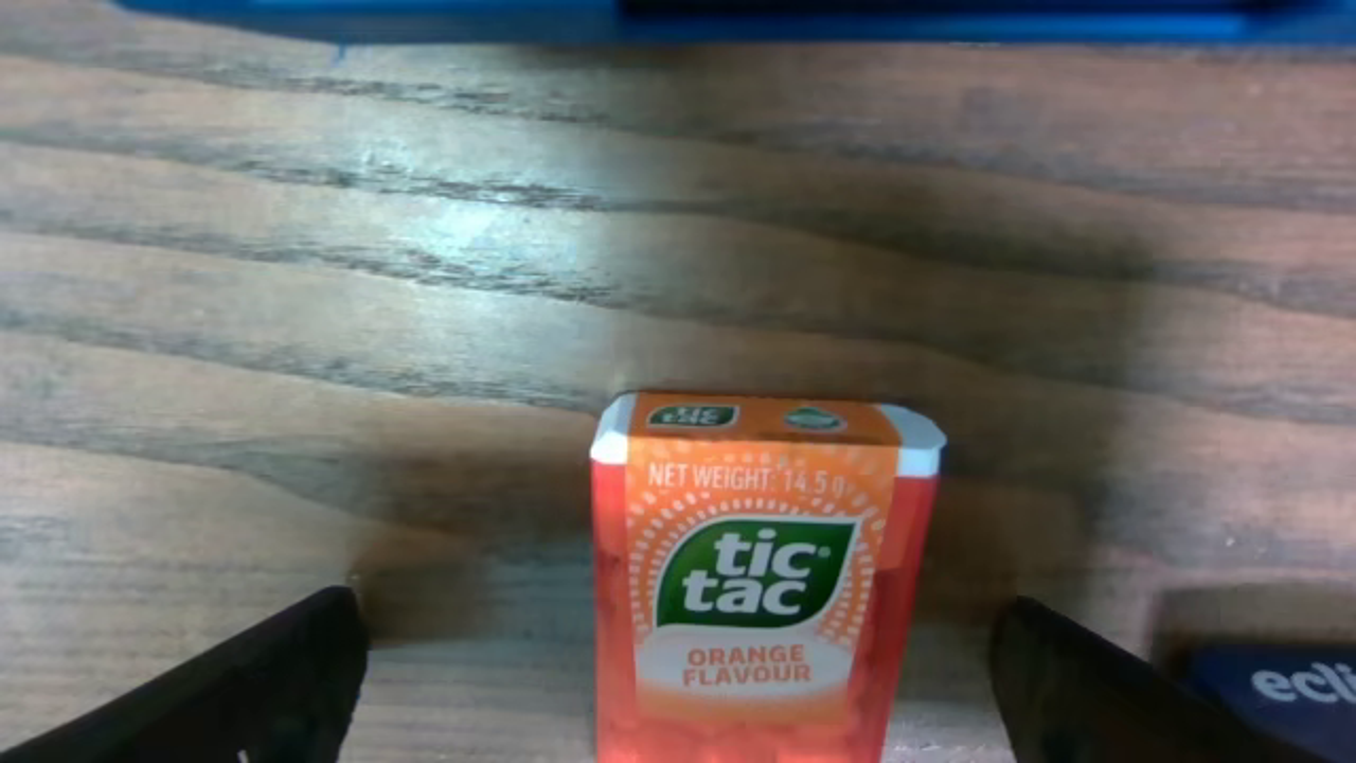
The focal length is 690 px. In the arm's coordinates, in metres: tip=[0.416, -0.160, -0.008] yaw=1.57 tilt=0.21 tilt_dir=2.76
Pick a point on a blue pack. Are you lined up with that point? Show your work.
Blue pack: at (1278, 683)
Spot straight below the gripper: (665, 637)
Gap right in the image ≈ 0.080 m
Gap up in the image ≈ -0.002 m
Image right, in the arm's axes = (cos(yaw), sin(yaw)) = (cos(1.57), sin(1.57)) = (0.001, 1.000)
Image up, in the arm's axes = (-sin(yaw), cos(yaw)) = (-1.000, 0.001)
Move = gap right × image right + gap up × image up = 0.080 × (0.001, 1.000) + (-0.002) × (-1.000, 0.001) = (0.002, 0.080) m
Target = tip + move = (0.416, -0.160) + (0.002, 0.080) = (0.418, -0.080) m
Length of the move = √(0.002² + 0.080²) = 0.080 m
Lined up (within 0.02 m)? 0.080 ≥ 0.02, so no
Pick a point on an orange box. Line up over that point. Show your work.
Orange box: at (765, 573)
Spot straight below the gripper: (665, 637)
Gap right in the image ≈ 0.011 m
Gap up in the image ≈ 0.018 m
Image right, in the arm's axes = (cos(yaw), sin(yaw)) = (cos(1.57), sin(1.57)) = (0.001, 1.000)
Image up, in the arm's axes = (-sin(yaw), cos(yaw)) = (-1.000, 0.001)
Move = gap right × image right + gap up × image up = 0.011 × (0.001, 1.000) + 0.018 × (-1.000, 0.001) = (-0.018, 0.011) m
Target = tip + move = (0.416, -0.160) + (-0.018, 0.011) = (0.398, -0.149) m
Length of the move = √((-0.018)² + 0.011²) = 0.021 m
Lined up already (within 0.02 m)? 0.021 ≥ 0.02, so no
